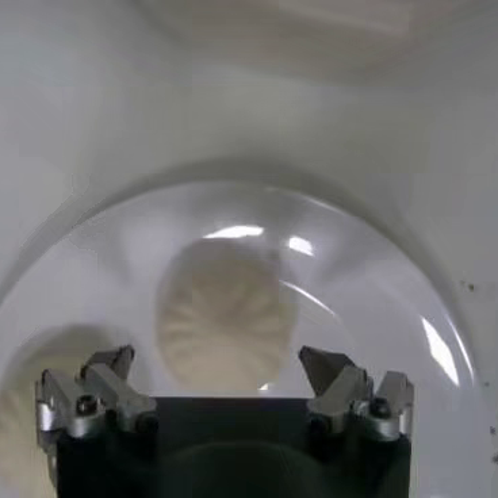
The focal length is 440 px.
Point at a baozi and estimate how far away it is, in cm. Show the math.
Position in the image: (226, 318)
Edge pixels: (157, 315), (294, 315)
Size in pixels = 294 - 157 = 137 px
Physical size ≈ 8.9 cm
Distance from the camera = focal length · physical size / size in pixels = 440 · 8.9 / 137 = 28.6 cm
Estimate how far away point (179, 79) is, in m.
0.297
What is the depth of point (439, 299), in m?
0.270
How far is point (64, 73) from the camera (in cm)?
29.4
